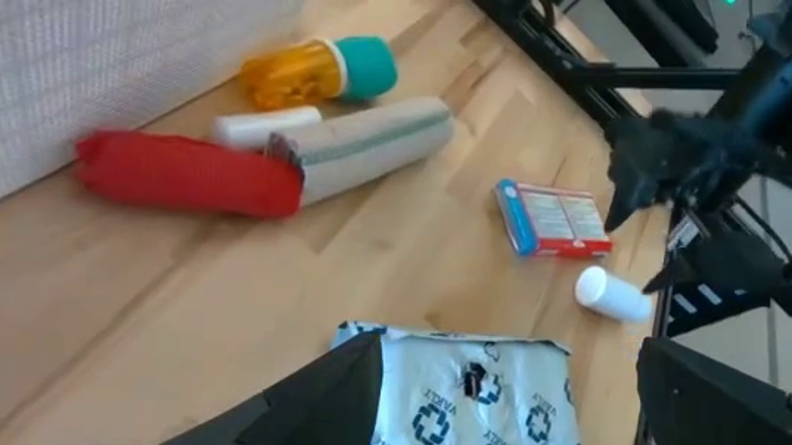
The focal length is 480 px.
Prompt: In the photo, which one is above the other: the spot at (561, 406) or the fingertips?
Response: the fingertips

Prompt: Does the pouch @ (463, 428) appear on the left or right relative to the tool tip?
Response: left

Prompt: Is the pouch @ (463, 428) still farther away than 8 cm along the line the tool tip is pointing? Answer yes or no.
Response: yes

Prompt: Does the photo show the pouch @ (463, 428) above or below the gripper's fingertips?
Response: below

